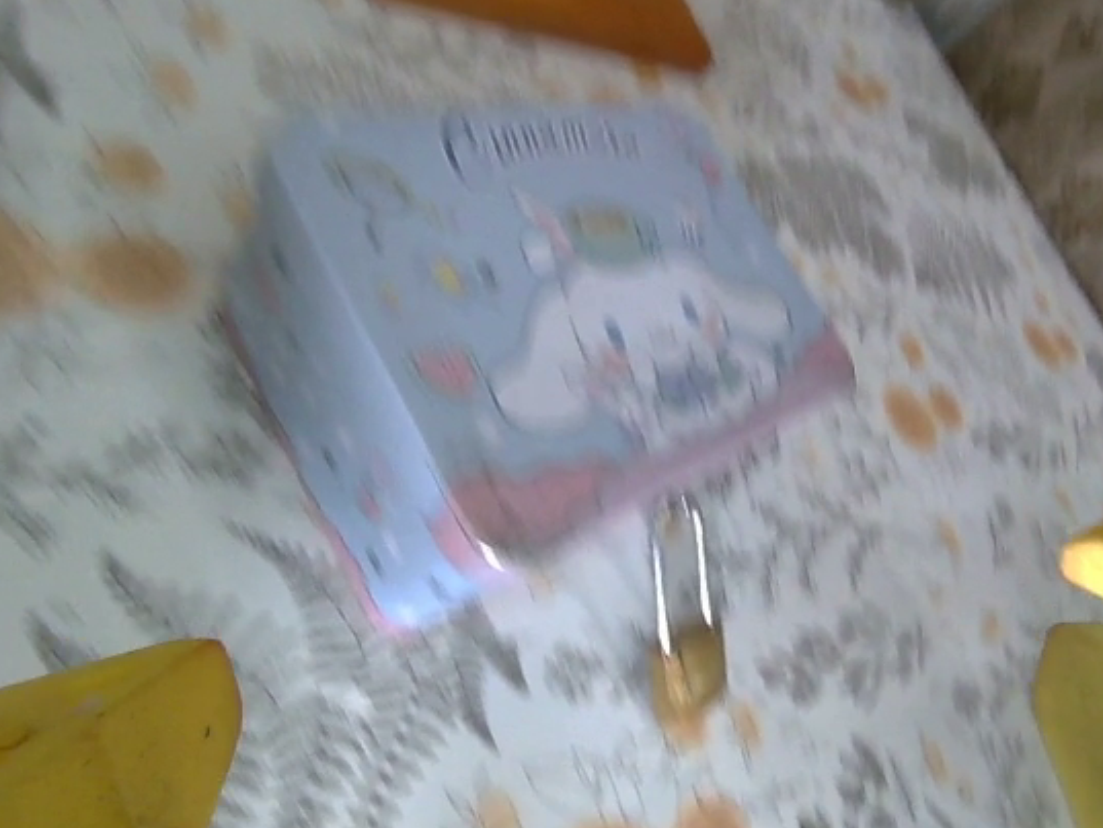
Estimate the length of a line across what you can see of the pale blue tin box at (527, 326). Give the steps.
Actual size ≈ 12.3 cm
Opposite edges: (415, 114), (622, 506)
Size in the image = √((622 − 415)² + (506 − 114)²) = 443 px
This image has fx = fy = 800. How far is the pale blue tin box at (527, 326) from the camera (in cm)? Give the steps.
Distance from the camera = focal length × actual size ÷ size in the image = 800 × 12.3 ÷ 443 = 22.2 cm
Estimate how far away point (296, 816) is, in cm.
19.5
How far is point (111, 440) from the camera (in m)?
0.212
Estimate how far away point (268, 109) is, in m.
0.294
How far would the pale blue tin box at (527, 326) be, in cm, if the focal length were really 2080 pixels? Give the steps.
Distance from the camera = focal length × actual size ÷ size in the image = 2080 × 12.3 ÷ 443 = 57.8 cm
